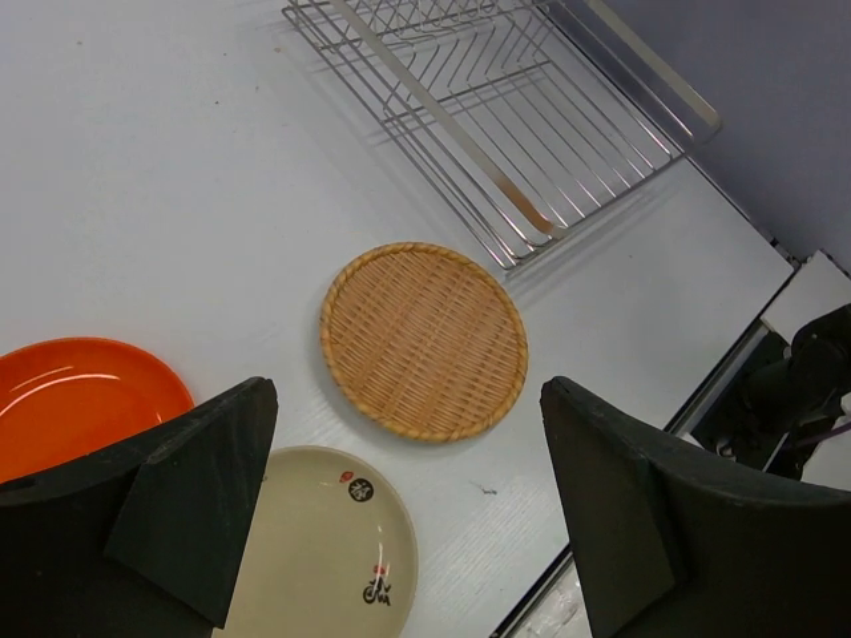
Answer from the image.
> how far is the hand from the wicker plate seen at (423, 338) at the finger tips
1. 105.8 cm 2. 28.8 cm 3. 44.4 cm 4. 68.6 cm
2. 28.8 cm
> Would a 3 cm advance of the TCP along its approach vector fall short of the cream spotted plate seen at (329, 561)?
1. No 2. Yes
1. No
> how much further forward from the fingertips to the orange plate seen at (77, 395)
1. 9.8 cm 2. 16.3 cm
1. 9.8 cm
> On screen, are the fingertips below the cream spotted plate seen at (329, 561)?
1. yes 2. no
2. no
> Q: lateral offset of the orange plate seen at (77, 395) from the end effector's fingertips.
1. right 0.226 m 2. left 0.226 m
2. left 0.226 m
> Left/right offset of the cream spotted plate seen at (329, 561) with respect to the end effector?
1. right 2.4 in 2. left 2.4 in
2. left 2.4 in
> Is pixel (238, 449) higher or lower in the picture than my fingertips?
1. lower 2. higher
1. lower
